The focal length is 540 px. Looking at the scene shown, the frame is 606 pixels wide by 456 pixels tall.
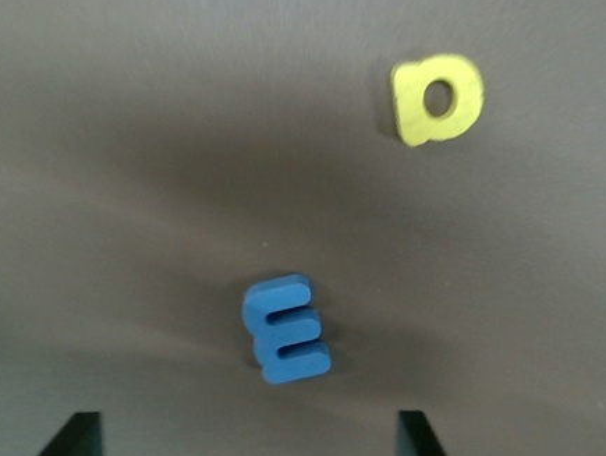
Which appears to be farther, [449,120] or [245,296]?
[245,296]

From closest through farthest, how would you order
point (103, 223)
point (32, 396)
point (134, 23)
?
point (134, 23) < point (103, 223) < point (32, 396)

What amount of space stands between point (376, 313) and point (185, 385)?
74mm

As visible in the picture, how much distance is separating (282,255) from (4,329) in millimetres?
100

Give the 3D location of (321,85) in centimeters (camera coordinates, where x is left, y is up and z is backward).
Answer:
(-0.5, 4.2, -16.1)

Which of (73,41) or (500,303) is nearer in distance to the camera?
(73,41)

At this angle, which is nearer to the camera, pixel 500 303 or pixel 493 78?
pixel 493 78

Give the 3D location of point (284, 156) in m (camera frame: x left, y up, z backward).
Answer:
(0.006, 0.022, -0.168)

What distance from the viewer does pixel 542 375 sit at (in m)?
0.202

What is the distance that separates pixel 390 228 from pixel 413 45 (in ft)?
0.188

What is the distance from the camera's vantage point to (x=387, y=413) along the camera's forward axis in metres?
0.205

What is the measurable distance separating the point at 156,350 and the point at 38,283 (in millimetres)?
46

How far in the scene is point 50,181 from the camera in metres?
0.167

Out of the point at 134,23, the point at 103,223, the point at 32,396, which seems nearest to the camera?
the point at 134,23

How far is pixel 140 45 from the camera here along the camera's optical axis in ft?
0.505

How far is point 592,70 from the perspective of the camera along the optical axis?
164 millimetres

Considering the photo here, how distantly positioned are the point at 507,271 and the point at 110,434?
0.157 m

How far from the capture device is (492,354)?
0.649ft

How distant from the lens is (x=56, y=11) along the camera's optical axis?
14.9 centimetres

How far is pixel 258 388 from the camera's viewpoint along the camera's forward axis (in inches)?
7.79

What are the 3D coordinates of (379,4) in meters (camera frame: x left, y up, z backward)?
(-0.022, 0.064, -0.154)

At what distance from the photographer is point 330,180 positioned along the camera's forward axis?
172 mm

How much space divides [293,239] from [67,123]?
79mm
